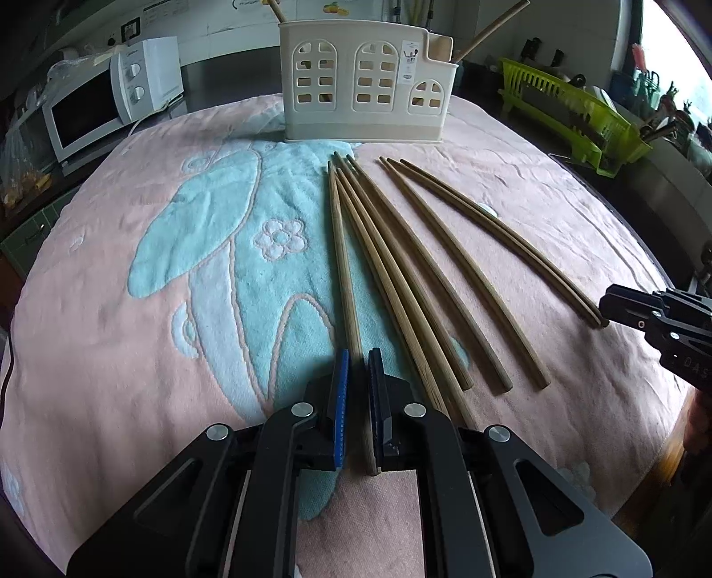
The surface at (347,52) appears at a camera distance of 19.4 cm.
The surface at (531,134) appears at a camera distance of 49.8 cm.
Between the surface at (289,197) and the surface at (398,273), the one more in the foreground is the surface at (398,273).
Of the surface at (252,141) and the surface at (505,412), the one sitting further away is the surface at (252,141).
